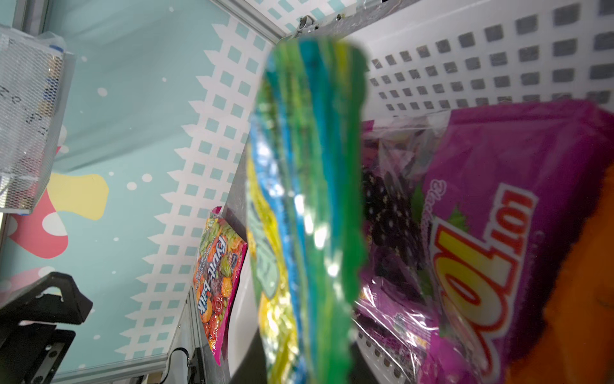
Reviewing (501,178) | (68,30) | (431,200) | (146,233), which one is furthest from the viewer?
(146,233)

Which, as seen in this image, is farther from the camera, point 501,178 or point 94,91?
point 94,91

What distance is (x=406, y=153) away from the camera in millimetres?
124

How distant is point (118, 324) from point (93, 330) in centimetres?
5.3

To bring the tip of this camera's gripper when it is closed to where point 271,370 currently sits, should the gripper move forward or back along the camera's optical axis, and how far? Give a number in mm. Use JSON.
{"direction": "back", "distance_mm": 36}

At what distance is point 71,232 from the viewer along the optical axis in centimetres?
50.3

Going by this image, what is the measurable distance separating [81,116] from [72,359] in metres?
0.62

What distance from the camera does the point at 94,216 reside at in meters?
0.52

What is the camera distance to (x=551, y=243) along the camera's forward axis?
7.4 cm

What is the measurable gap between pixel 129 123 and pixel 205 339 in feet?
1.67

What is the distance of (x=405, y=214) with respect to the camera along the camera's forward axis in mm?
120

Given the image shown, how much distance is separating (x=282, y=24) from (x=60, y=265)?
0.77 meters

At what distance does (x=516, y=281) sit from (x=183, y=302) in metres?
0.85

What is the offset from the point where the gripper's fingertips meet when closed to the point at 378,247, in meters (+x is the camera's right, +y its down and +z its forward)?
(0.052, -0.012, 0.052)

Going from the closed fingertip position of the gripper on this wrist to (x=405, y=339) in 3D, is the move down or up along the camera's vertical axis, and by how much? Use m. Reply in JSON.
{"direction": "down", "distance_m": 0.037}

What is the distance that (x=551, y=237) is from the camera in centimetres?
7.4

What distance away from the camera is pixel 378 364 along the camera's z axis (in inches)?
5.51

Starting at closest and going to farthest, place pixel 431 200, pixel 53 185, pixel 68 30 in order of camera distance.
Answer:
pixel 431 200, pixel 68 30, pixel 53 185

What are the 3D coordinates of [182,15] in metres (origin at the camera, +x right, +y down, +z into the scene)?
(-0.275, -0.365, 0.490)

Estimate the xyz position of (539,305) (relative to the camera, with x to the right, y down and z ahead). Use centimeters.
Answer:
(8.1, 3.8, 7.3)

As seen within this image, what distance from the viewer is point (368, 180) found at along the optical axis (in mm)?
153

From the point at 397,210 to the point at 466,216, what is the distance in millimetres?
41

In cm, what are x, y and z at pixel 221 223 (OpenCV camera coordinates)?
(-19.3, 8.3, 51.4)

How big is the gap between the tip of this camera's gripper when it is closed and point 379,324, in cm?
8.1

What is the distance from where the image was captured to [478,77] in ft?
0.37

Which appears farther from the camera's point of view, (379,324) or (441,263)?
(379,324)
